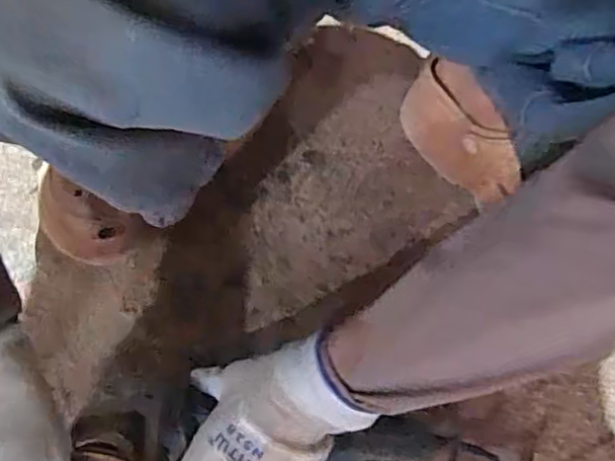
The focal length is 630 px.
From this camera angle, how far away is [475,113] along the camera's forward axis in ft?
1.858

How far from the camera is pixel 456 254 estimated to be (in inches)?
13.05

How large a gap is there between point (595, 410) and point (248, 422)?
311 millimetres

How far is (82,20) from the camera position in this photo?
216 mm

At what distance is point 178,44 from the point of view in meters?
0.255

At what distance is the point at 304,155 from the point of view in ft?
2.072

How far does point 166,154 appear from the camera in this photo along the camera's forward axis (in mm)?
405

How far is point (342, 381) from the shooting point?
1.170 feet

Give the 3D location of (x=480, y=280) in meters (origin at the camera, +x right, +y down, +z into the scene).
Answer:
(0.076, 0.025, 0.310)

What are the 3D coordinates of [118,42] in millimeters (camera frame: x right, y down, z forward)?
(-71, -69, 233)

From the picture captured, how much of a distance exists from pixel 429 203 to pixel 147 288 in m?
0.275

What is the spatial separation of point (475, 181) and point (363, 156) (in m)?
0.106

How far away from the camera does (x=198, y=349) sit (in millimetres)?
536

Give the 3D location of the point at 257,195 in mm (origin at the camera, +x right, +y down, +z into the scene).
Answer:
(-51, -31, 608)

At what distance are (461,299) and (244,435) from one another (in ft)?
0.578

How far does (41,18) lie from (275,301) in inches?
15.14

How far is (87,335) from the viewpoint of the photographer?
53.2 cm

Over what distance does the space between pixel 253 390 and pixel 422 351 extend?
0.414ft
